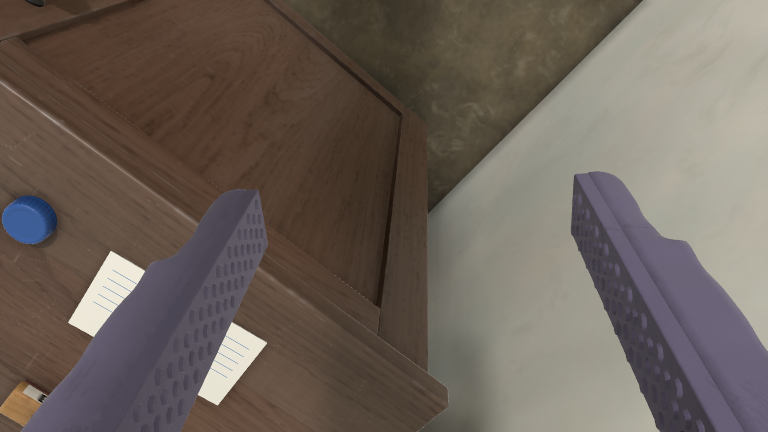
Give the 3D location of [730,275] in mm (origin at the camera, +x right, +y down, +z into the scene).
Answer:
(286, 49, 525)

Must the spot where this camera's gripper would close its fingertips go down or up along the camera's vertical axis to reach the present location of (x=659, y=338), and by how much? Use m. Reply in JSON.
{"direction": "down", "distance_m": 0.021}

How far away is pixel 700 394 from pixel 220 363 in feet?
1.42

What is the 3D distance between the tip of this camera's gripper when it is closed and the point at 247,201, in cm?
4.3

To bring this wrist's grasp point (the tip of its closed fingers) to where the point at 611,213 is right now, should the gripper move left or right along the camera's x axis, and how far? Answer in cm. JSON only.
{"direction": "right", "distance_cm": 4.2}

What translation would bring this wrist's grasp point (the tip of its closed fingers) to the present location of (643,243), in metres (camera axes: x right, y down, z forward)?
(0.042, 0.007, -0.044)

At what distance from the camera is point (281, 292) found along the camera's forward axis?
449 millimetres

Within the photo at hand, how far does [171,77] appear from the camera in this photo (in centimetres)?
59.8

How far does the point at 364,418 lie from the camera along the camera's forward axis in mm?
495

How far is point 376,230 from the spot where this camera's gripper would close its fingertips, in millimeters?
505

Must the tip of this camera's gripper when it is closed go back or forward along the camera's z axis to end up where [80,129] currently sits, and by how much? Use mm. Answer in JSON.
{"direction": "forward", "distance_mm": 245}

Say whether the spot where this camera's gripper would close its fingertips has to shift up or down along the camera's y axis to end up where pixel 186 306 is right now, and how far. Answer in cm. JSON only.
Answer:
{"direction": "down", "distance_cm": 1.8}

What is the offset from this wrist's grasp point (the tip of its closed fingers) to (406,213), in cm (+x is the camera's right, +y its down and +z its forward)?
(1.8, -0.1, 57.7)

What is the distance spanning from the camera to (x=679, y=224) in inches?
24.43

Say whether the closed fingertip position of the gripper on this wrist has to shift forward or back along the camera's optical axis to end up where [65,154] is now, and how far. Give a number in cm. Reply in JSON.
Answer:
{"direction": "forward", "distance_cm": 24.4}

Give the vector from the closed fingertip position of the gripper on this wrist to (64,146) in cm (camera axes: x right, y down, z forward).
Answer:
(-21.4, -4.3, 24.2)

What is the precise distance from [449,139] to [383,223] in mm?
546

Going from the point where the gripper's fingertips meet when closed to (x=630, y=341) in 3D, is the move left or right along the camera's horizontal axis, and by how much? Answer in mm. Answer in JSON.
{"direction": "right", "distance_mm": 37}

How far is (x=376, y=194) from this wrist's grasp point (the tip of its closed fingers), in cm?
57.8

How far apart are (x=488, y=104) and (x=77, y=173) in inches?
34.29
